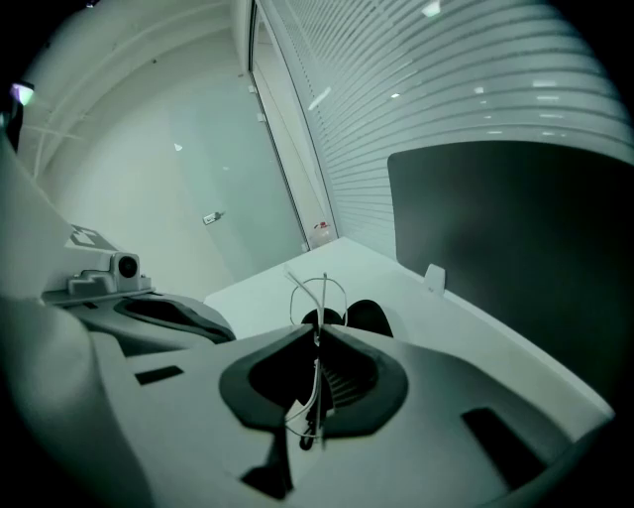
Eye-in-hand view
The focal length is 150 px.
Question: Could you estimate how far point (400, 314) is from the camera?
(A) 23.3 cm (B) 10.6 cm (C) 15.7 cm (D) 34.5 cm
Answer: A

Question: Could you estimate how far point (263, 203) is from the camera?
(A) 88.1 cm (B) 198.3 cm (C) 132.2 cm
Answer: C

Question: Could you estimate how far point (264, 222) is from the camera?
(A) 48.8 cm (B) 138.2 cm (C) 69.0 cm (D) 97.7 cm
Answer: B

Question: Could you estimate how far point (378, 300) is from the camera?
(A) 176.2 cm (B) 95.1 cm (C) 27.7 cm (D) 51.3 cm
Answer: C

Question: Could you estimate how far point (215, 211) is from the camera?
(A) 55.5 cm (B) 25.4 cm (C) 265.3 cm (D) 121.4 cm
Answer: D

